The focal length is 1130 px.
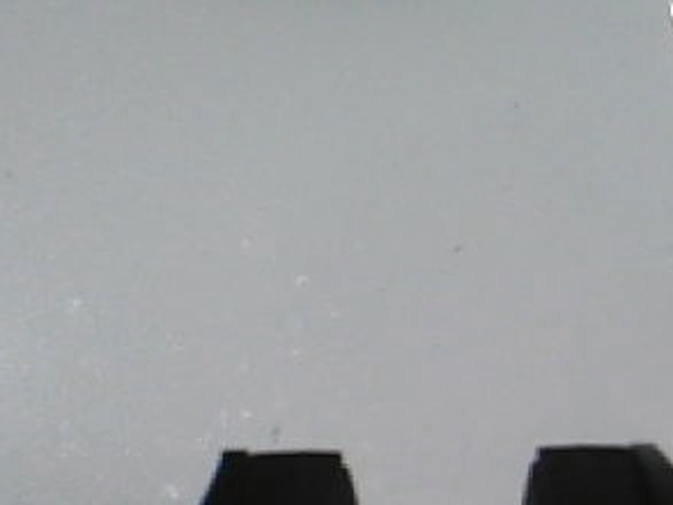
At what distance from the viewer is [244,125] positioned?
46.0 centimetres

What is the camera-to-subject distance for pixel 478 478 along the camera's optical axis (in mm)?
374

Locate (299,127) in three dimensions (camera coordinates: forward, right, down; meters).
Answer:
(0.461, -0.015, -0.051)

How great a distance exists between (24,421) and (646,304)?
0.225 meters

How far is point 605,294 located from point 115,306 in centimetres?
18.0

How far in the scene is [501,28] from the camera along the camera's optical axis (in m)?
0.508

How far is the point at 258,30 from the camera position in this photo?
1.618ft

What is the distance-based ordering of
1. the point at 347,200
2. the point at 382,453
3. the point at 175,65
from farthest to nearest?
the point at 175,65
the point at 347,200
the point at 382,453

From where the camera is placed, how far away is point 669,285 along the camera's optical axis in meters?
0.428

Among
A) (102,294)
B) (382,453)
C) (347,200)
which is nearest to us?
(382,453)

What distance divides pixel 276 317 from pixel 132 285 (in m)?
0.053

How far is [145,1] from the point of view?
0.498 m

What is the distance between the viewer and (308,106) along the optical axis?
0.469m

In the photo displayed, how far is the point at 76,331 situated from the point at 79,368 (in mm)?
15

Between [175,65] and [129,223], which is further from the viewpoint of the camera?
[175,65]

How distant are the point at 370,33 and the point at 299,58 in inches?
1.44

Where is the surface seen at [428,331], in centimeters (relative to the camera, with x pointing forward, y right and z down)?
(40.7, 3.3, 2.9)

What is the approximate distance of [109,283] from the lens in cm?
40.9

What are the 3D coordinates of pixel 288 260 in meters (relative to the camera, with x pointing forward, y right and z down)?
(0.421, -0.018, 0.003)

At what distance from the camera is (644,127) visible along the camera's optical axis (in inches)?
18.78

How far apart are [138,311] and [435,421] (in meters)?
0.111

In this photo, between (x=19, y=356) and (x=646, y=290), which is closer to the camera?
(x=19, y=356)

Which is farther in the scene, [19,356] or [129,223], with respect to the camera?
[129,223]
